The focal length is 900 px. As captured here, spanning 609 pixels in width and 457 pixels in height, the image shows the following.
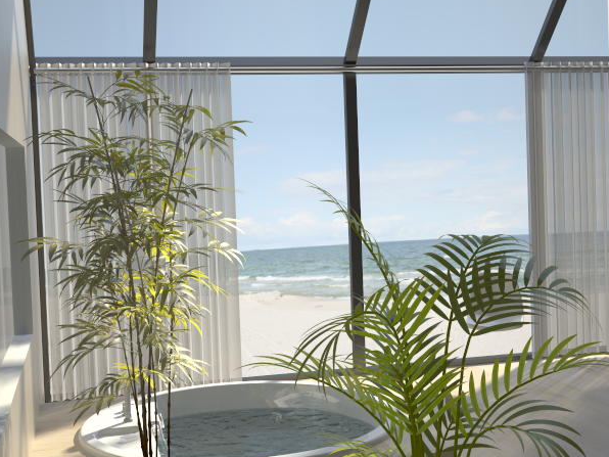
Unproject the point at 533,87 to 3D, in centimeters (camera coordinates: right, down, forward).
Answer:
(159, -98, 626)

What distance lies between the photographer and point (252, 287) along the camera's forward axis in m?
16.4

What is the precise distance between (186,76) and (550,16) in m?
2.49

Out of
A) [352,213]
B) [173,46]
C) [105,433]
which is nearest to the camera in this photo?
[105,433]

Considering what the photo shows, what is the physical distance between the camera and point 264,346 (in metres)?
16.5

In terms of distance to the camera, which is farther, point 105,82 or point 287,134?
point 287,134

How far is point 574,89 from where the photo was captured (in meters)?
6.36

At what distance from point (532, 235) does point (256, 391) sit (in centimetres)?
232

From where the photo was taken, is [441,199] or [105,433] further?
[441,199]

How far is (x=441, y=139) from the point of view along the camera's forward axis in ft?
54.3

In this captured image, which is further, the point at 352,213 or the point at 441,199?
the point at 441,199

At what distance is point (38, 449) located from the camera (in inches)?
167

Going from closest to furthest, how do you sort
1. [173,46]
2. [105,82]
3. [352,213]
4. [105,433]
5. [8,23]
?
1. [8,23]
2. [105,433]
3. [105,82]
4. [352,213]
5. [173,46]

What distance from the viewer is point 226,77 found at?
576 centimetres

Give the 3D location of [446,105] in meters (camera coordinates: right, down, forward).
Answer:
(2.59, -2.25, 16.54)

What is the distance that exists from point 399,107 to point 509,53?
7.31 ft

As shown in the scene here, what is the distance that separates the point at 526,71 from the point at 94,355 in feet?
11.4

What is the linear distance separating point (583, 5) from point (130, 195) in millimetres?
14921

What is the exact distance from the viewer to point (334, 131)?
16.5 meters

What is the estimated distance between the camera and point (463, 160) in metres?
16.6

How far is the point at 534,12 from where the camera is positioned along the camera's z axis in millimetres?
16353

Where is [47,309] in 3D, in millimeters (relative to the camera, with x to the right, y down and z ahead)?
(-1569, 492, 5534)

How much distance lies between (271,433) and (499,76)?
12882 mm
